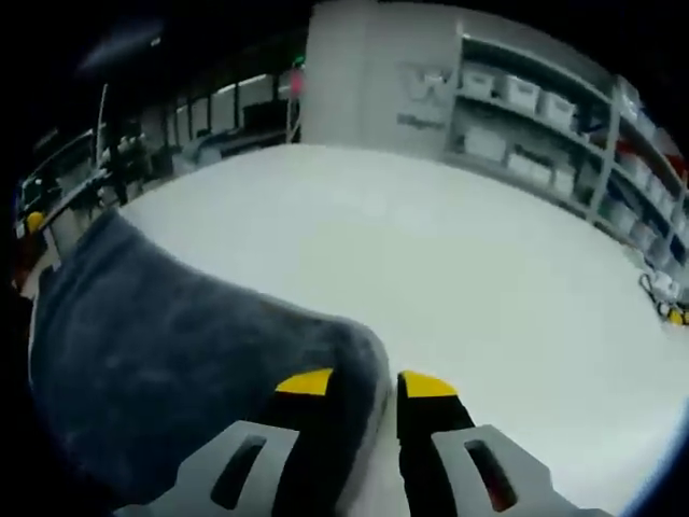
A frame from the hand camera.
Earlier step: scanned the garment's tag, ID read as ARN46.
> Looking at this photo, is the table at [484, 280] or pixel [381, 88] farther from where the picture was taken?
Pixel [381, 88].
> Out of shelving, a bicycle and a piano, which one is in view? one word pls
Shelving
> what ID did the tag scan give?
ARN46
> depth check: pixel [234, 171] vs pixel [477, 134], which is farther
Pixel [477, 134].
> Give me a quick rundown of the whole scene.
A wide-angle view over a white work surface, with a dark blue-grey cloth on the left reaching the gripper's yellow-tipped fingers. Behind it are a pale wall or panel with a large W on it, shelves of white bins to the right, and a darker cluttered area to the left.
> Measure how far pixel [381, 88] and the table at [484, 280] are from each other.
2.561 meters.
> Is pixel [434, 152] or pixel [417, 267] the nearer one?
Pixel [417, 267].
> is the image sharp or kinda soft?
It's soft and a bit blurry, especially in the background.
